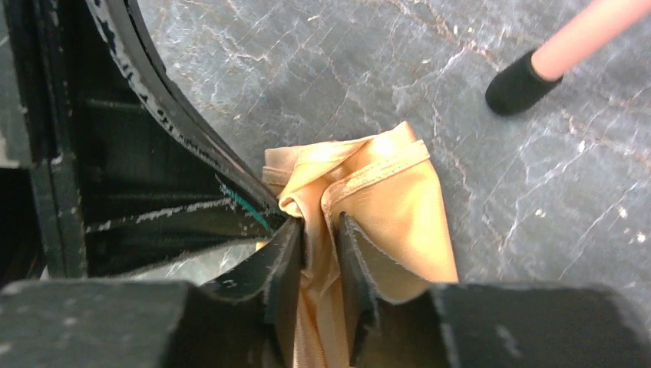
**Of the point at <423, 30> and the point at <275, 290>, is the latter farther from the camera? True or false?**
false

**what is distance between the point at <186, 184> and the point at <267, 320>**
6.5 centimetres

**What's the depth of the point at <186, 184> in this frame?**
11.7 centimetres

